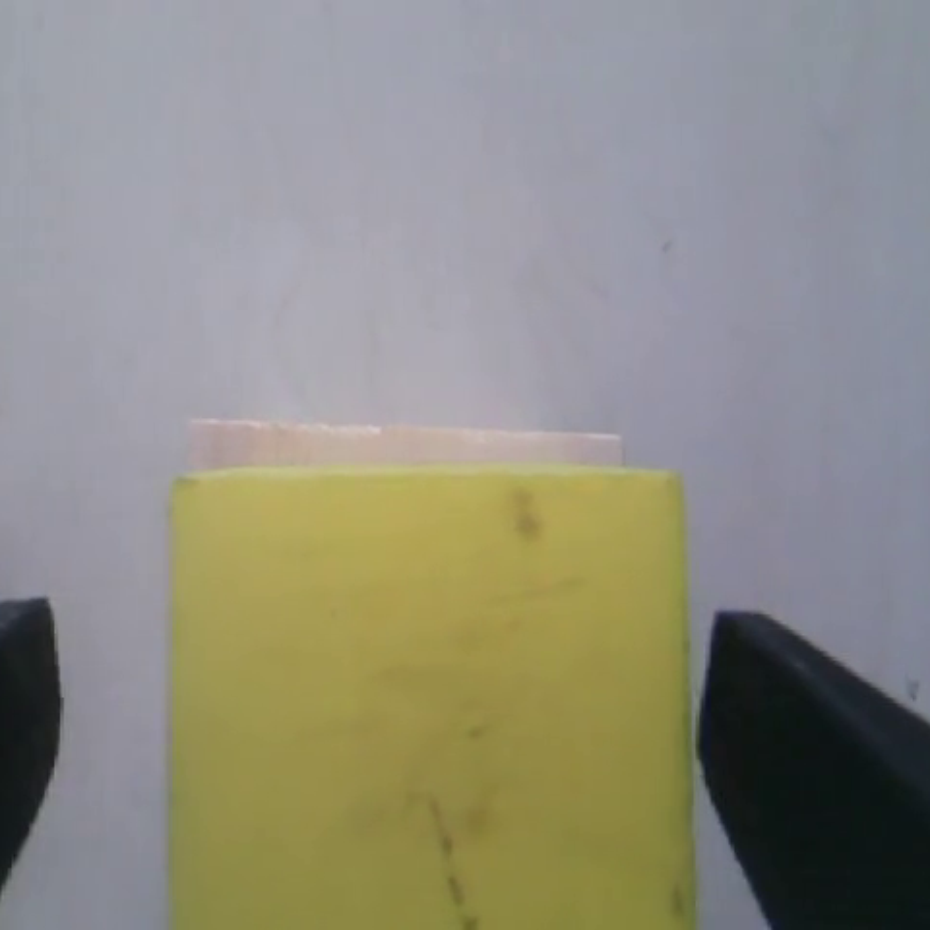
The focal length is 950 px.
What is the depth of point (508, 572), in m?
0.107
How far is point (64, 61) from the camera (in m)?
0.249
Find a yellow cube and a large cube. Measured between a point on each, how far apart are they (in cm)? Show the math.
Yellow cube: pixel (425, 700), depth ~ 10.6 cm
Large cube: pixel (405, 442), depth ~ 17.4 cm
Offset in the image plane ~ 2.7 cm
Depth offset = 17.4 - 10.6 = 6.8 cm
Straight-line distance = sqrt(offset in the image plane**2 + depth offset**2) = sqrt(2.7**2 + 6.8**2) = 7.3 cm
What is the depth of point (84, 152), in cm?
24.8
